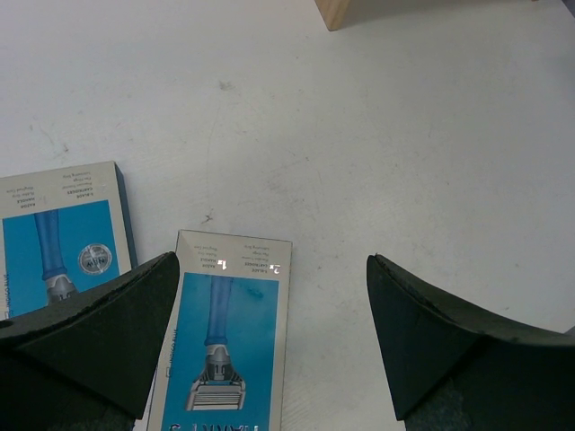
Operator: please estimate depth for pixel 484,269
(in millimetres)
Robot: 426 millimetres.
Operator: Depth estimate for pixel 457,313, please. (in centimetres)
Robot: 8.4 centimetres.
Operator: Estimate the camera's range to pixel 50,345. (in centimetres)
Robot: 6.9 centimetres.
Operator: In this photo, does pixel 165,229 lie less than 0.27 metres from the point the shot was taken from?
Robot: No.
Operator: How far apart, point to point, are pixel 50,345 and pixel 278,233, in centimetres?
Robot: 32.3 centimetres.
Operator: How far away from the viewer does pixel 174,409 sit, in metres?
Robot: 0.294 metres.
